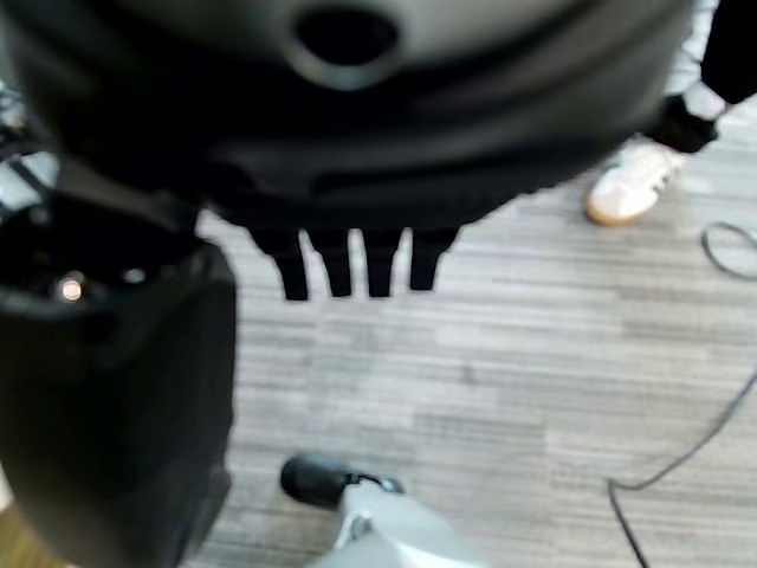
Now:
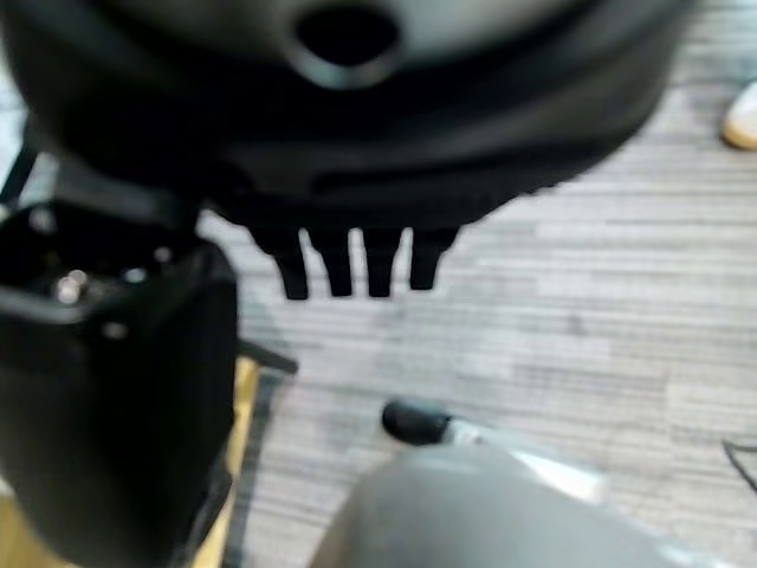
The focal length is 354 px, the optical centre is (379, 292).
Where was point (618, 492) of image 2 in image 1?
[507, 540]
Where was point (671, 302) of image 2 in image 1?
[547, 354]
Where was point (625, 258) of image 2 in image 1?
[510, 313]
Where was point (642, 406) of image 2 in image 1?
[525, 452]
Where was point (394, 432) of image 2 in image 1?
[292, 492]
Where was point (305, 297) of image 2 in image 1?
on the gripper
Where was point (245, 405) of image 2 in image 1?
hidden
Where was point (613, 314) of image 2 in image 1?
[500, 364]
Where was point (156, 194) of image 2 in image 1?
on the gripper
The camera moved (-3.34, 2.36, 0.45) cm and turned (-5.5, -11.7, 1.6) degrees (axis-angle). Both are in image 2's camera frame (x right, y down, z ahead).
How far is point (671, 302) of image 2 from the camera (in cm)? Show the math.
Match in image 1: (547, 354)
Lens distortion: small
Without the rotation = (547, 354) rotated by (5.5, 11.7, -1.6) degrees = (645, 319)
Disparity in x = 645 − 671 = -26 px
Pixels from centre = 645 − 379 = 266 px
Depth = (focal length × move right − pixels from centre × move ahead) ÷ disparity = (354 × (-3.34) − 266 × 0.45) ÷ (-26) = (-1182.36 − 119.7) ÷ (-26) = -1302.06 ÷ (-26) = 50.1 cm
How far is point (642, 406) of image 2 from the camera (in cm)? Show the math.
Match in image 1: (525, 452)
Lens distortion: small
Without the rotation = (525, 452) rotated by (5.5, 11.7, -1.6) degrees = (615, 423)
Disparity in x = 615 − 642 = -27 px
Pixels from centre = 615 − 379 = 236 px
Depth = (focal length × move right − pixels from centre × move ahead) ÷ disparity = (354 × (-3.34) − 236 × 0.45) ÷ (-27) = (-1182.36 − 106.2) ÷ (-27) = -1288.56 ÷ (-27) = 47.7 cm
